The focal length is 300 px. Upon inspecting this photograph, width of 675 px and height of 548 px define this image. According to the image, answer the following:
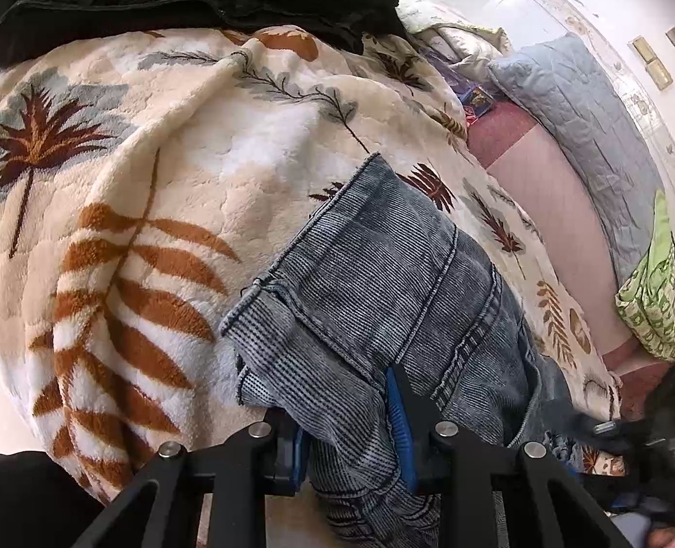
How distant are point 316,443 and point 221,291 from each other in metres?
0.066

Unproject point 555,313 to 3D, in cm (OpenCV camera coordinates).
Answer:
(34.2, 5.6, 37.6)

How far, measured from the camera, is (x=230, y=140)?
152 mm

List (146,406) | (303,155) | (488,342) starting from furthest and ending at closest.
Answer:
(303,155) → (488,342) → (146,406)

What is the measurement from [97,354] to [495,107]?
0.746 meters

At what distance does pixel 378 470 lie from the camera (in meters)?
0.079

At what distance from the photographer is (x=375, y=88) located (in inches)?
10.12

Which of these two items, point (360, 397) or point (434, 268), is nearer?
point (360, 397)

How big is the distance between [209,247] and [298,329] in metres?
0.051

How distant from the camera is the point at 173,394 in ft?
0.275

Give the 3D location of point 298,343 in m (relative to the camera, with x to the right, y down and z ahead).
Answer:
(-0.013, 0.022, 0.094)

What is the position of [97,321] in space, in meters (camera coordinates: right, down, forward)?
(-0.084, 0.014, 0.078)

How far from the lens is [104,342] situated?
0.257ft

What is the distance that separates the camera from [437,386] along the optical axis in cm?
12.2

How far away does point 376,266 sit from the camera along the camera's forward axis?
5.18 inches

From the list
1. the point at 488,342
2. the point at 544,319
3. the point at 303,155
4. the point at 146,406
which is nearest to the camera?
the point at 146,406

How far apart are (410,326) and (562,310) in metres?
0.450

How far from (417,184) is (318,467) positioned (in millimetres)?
256

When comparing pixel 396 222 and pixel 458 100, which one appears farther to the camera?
pixel 458 100

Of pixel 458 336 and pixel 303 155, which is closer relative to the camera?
pixel 458 336

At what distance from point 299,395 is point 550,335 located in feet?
1.281

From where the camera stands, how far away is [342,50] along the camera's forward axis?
386 millimetres

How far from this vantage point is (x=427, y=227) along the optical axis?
0.149m
